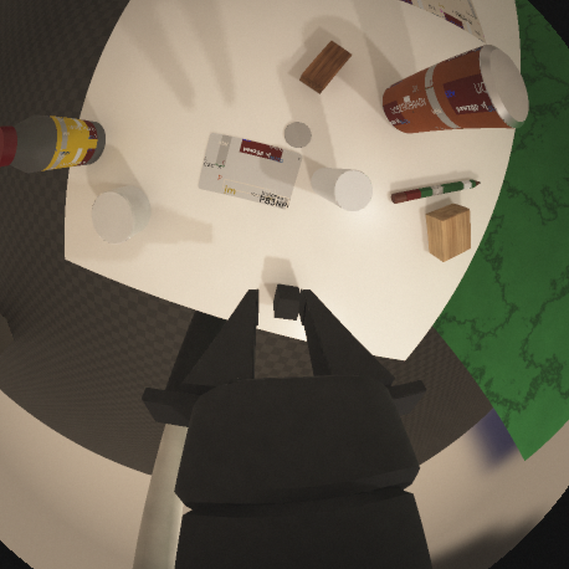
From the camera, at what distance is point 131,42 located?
103 millimetres

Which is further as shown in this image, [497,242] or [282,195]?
[497,242]

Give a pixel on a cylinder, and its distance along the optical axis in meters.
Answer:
[343, 188], 0.137 meters

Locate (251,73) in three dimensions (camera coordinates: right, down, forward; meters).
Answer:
(-0.024, -0.184, 0.146)

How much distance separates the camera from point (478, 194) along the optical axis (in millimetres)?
216

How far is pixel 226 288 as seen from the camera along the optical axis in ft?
0.81

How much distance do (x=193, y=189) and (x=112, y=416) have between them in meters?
2.36

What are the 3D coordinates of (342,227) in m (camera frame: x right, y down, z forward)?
(0.058, -0.055, 0.225)

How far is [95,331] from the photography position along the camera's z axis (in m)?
1.01

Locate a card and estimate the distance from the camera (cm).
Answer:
(250,170), 19.0 cm

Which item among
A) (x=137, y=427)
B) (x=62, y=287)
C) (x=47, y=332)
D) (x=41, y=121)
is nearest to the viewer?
(x=41, y=121)

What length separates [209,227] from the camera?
0.21m

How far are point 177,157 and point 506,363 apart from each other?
25.86 inches

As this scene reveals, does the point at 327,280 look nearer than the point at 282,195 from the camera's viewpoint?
No

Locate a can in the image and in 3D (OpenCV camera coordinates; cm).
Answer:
[449,103], at (11.1, -11.1, 9.3)

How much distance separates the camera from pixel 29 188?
58.4 cm

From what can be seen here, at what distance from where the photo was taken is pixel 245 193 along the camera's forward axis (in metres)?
0.20

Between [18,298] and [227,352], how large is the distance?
1980mm

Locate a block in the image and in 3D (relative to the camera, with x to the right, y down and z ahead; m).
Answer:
(286, 302), at (0.002, 0.017, 0.225)

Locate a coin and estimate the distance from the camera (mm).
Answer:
(297, 134), 177 mm

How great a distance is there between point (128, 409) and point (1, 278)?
4.701ft

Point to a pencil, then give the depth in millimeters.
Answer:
(432, 190), 202 millimeters

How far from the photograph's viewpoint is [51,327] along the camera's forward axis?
988mm
